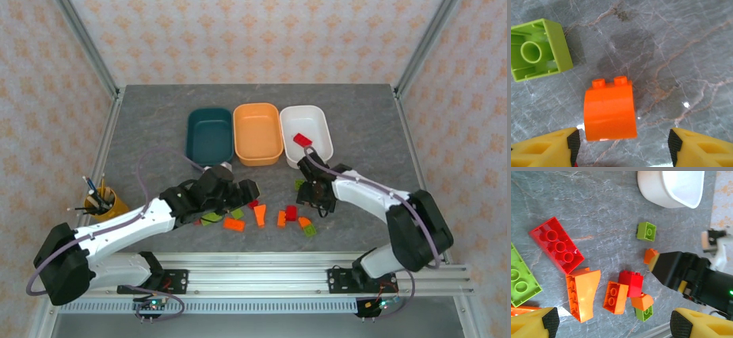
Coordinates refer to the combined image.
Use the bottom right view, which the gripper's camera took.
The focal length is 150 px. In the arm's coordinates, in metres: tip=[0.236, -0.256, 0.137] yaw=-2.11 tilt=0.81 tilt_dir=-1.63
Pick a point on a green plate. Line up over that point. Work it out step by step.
Green plate: pixel (514, 273)
Where the gripper would land: (548, 280)
Gap right in the image ≈ -0.038 m
Gap up in the image ≈ 0.016 m
Image right, in the arm's axes = (cos(yaw), sin(yaw)) = (cos(-2.11), sin(-2.11)) = (-0.513, -0.858)
Image up, in the arm's axes = (-sin(yaw), cos(yaw)) = (0.858, -0.513)
Move = gap right × image right + gap up × image up = -0.038 × (-0.513, -0.858) + 0.016 × (0.858, -0.513) = (0.033, 0.024) m
New position = tip + move = (0.236, -0.256) + (0.033, 0.024) = (0.269, -0.232) m
Length of the move = √(0.033² + 0.024²) = 0.041 m
Lined up before the move (within 0.02 m)? 0.041 ≥ 0.02, so no
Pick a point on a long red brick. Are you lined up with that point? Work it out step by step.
Long red brick: pixel (557, 245)
Where the gripper would land: (548, 280)
Gap right in the image ≈ 0.007 m
Gap up in the image ≈ 0.045 m
Image right, in the arm's axes = (cos(yaw), sin(yaw)) = (cos(-2.11), sin(-2.11)) = (-0.513, -0.858)
Image up, in the arm's axes = (-sin(yaw), cos(yaw)) = (0.858, -0.513)
Move = gap right × image right + gap up × image up = 0.007 × (-0.513, -0.858) + 0.045 × (0.858, -0.513) = (0.035, -0.029) m
New position = tip + move = (0.236, -0.256) + (0.035, -0.029) = (0.271, -0.285) m
Length of the move = √(0.035² + (-0.029)²) = 0.045 m
Lined up (within 0.02 m)? 0.045 ≥ 0.02, so no
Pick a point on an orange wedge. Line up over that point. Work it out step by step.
Orange wedge: pixel (582, 291)
Where the gripper would land: (548, 280)
Gap right in the image ≈ 0.031 m
Gap up in the image ≈ -0.014 m
Image right, in the arm's axes = (cos(yaw), sin(yaw)) = (cos(-2.11), sin(-2.11)) = (-0.513, -0.858)
Image up, in the arm's axes = (-sin(yaw), cos(yaw)) = (0.858, -0.513)
Move = gap right × image right + gap up × image up = 0.031 × (-0.513, -0.858) + (-0.014) × (0.858, -0.513) = (-0.028, -0.019) m
New position = tip + move = (0.236, -0.256) + (-0.028, -0.019) = (0.208, -0.275) m
Length of the move = √((-0.028)² + (-0.019)²) = 0.034 m
Lined up before the move (within 0.02 m)? 0.034 ≥ 0.02, so no
